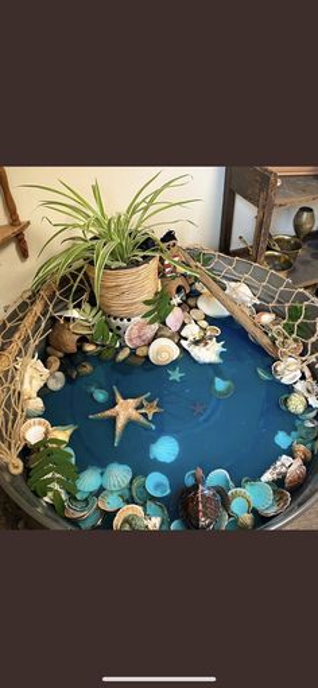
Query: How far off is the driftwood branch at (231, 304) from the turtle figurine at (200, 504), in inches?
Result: about 18.1 in
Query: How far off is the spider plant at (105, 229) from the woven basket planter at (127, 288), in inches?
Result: about 5.2 in
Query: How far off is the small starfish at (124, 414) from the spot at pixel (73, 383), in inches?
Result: about 6.3 in
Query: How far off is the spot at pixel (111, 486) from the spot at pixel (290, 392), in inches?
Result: about 17.4 in
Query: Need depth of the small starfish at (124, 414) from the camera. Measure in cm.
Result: about 127.9 cm
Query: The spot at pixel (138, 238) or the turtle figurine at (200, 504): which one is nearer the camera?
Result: the turtle figurine at (200, 504)
